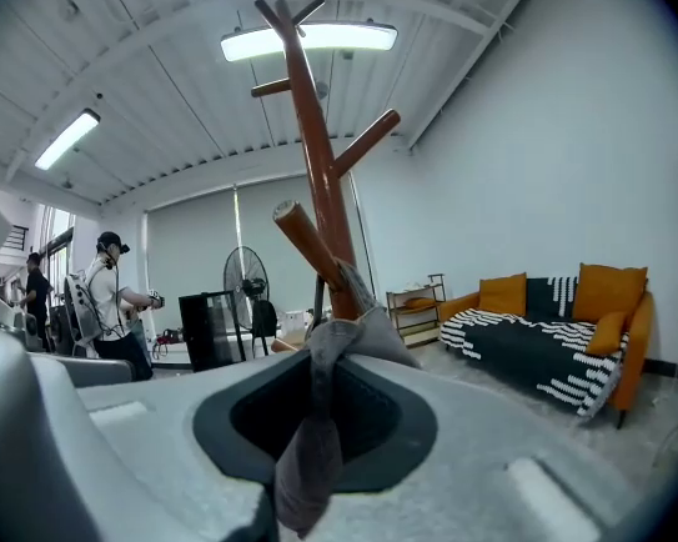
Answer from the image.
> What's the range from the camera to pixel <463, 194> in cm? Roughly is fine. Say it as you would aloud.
One hundred eighty-eight centimetres
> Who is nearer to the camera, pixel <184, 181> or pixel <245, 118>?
Pixel <245, 118>
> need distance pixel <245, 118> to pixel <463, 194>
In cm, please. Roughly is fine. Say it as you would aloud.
Two hundred sixty-one centimetres
